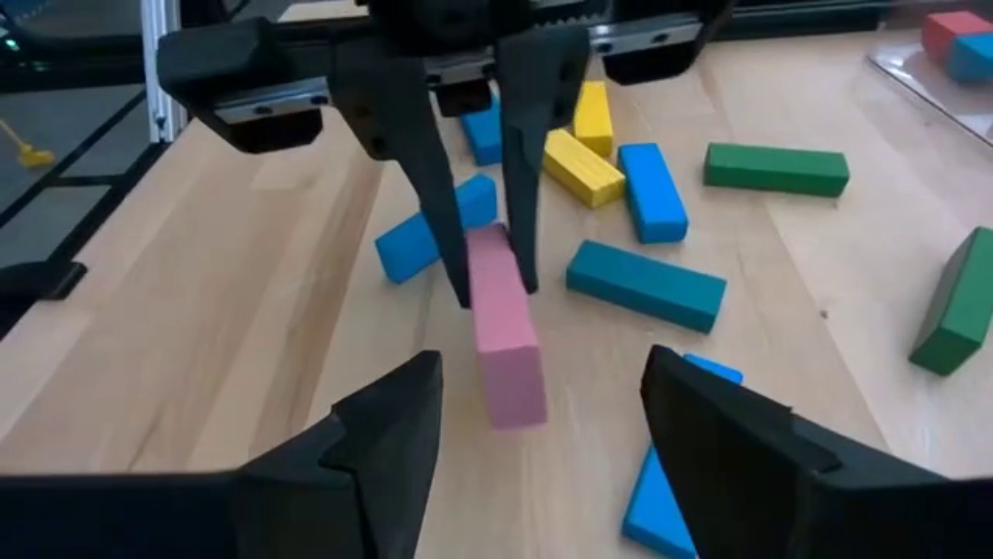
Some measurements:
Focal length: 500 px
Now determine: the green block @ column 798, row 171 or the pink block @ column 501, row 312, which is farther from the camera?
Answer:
The green block
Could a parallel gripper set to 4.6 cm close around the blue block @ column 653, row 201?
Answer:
Yes
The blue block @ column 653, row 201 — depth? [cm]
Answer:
27.7 cm
